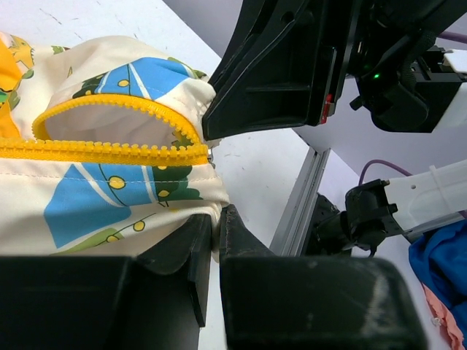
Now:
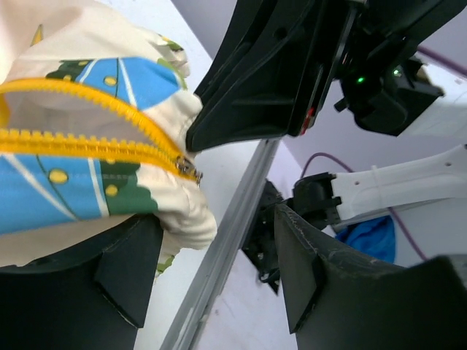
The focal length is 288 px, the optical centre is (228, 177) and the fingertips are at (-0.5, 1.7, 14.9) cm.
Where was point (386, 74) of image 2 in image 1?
[403, 67]
